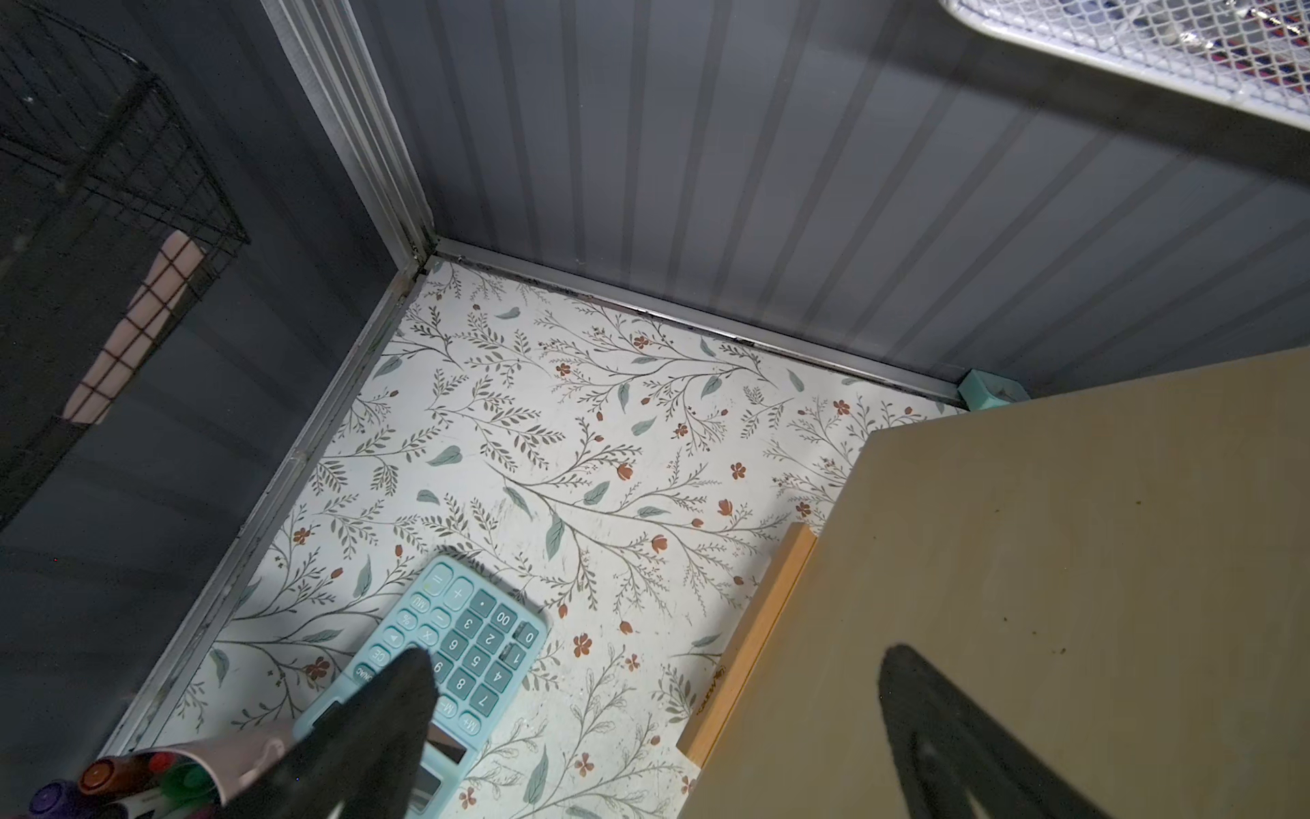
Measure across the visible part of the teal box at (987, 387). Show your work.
Actual size ≈ 6.4 cm
Opposite edges: (960, 393), (1017, 382)
Size in the image = √((1017 - 960)² + (393 - 382)²) = 58 px
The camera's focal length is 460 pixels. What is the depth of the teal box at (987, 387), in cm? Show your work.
Depth = focal length × actual size / size in the image = 460 × 6.4 / 58 = 50.8 cm
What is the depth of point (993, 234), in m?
0.396
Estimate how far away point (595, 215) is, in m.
0.488
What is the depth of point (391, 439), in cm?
44.9
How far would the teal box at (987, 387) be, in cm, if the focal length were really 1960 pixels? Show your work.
Depth = focal length × actual size / size in the image = 1960 × 6.4 / 58 = 216.3 cm
